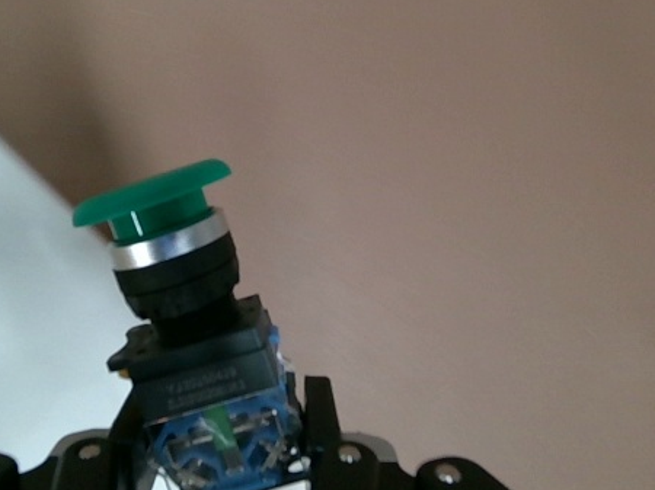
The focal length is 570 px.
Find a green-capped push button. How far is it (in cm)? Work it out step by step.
Pixel: (165, 202)
Edge pixels: (146, 179), (164, 231)
Span in the image = √((164 − 146)² + (231 − 179)²) = 55 px
True span ≈ 1.2 cm
Distance from the camera = focal length × true span / span in the image = 570 × 1.2 / 55 = 12.4 cm
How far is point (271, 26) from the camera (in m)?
0.365
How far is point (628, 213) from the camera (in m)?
0.390
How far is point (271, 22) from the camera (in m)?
0.365
